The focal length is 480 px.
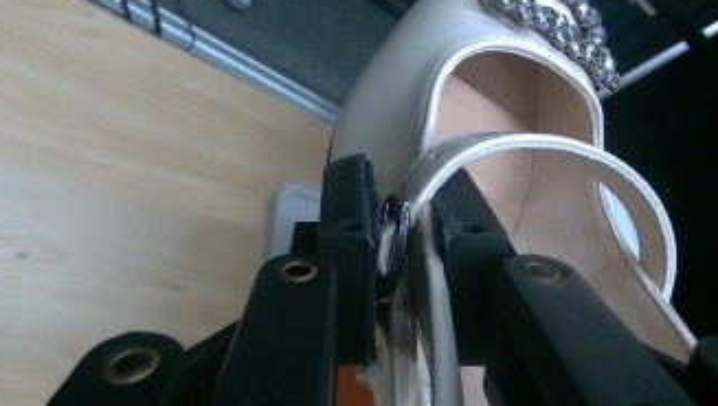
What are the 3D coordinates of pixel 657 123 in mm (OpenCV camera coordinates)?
(814, -216, 1305)

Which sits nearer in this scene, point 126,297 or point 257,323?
point 257,323

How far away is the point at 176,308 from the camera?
30.2 cm

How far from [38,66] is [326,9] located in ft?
4.784

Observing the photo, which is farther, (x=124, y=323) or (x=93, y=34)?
(x=93, y=34)

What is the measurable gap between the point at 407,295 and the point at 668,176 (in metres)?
1.421

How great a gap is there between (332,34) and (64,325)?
4.903ft

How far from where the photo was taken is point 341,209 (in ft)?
0.288

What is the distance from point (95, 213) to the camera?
0.294m

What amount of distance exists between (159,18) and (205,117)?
947 millimetres

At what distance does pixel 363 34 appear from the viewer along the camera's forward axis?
172.6 cm

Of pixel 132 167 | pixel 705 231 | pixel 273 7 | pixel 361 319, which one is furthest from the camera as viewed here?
pixel 273 7

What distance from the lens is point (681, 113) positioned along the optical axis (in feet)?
4.152

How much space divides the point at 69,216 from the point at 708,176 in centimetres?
136.4

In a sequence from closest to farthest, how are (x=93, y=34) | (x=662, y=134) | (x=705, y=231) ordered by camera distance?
(x=93, y=34) < (x=705, y=231) < (x=662, y=134)

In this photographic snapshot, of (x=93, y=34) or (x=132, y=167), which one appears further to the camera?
(x=93, y=34)

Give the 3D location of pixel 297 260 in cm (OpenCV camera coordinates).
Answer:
(-1.0, 0.9, 7.7)

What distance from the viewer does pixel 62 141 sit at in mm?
299

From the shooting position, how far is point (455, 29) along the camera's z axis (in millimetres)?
153

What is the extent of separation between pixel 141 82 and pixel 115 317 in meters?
0.178

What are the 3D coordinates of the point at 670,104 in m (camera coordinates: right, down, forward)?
(0.846, -0.269, 1.296)

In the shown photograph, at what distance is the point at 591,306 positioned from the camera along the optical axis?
0.219 feet

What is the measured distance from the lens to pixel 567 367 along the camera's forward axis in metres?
0.056
